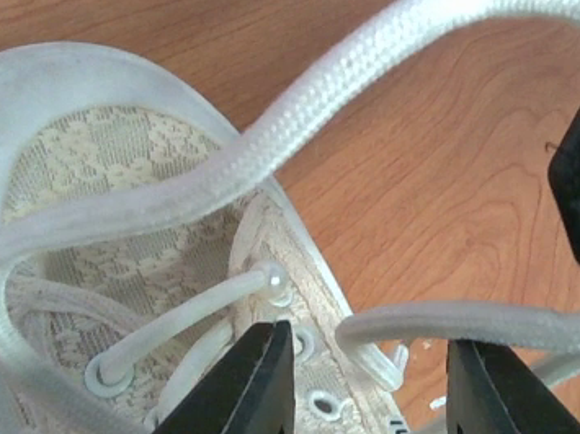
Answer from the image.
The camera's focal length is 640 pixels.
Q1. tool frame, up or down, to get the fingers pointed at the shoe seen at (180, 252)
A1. Down

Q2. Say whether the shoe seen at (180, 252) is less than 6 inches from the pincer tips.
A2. Yep

